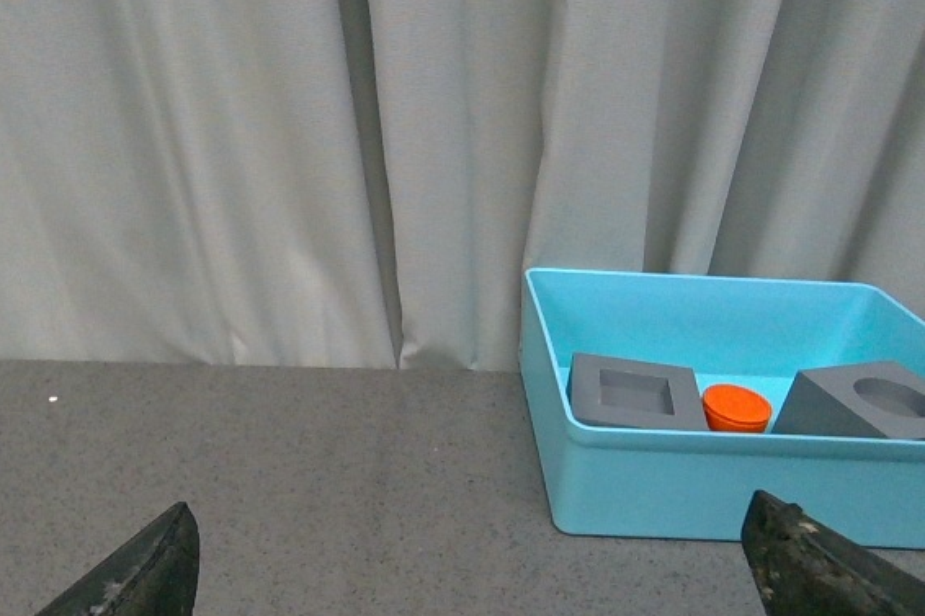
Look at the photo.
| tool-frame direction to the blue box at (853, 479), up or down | down |
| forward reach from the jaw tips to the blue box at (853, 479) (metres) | 0.254 |
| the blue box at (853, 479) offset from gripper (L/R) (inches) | 11.0 to the right |
